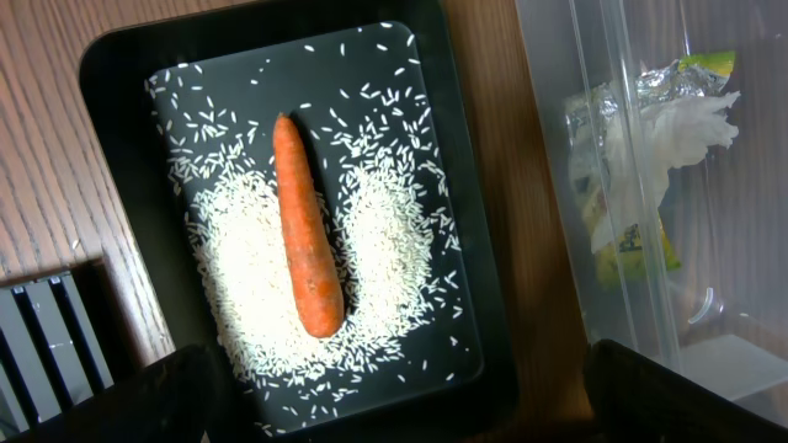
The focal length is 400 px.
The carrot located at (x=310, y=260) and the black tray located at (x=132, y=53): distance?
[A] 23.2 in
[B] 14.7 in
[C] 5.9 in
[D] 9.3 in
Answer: [C]
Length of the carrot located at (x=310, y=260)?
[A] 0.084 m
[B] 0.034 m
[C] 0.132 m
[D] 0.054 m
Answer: [C]
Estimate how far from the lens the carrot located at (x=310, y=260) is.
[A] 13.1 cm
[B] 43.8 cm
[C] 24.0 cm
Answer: [C]
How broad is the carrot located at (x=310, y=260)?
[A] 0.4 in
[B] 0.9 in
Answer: [B]
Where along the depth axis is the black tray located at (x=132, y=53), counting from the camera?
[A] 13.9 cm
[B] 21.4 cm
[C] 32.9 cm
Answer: [B]
